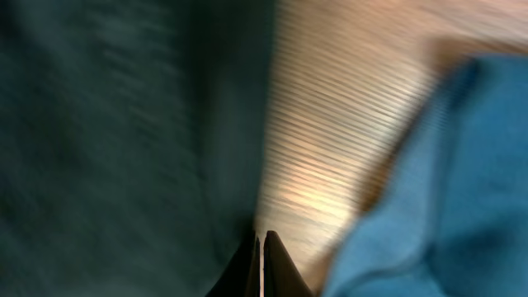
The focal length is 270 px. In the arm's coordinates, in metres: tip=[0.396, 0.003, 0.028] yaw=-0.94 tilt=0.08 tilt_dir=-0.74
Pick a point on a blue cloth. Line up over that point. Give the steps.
Blue cloth: pixel (437, 244)
Where the gripper would land: (257, 183)
Error right in the picture ≈ 0.107 m
Error up in the picture ≈ -0.046 m
Picture right, in the arm's axes = (cos(yaw), sin(yaw)) = (cos(-0.94), sin(-0.94)) = (0.590, -0.808)
Picture up, in the arm's axes = (-sin(yaw), cos(yaw)) = (0.808, 0.590)
Move = error right · picture right + error up · picture up = 0.107 · (0.590, -0.808) + (-0.046) · (0.808, 0.590) = (0.026, -0.114) m
Goal = tip + move = (0.396, 0.003) + (0.026, -0.114) = (0.422, -0.111) m
Distance to move = √(0.026² + (-0.114)²) = 0.117 m
Lined up before the move (within 0.02 m)? 0.117 ≥ 0.02, so no
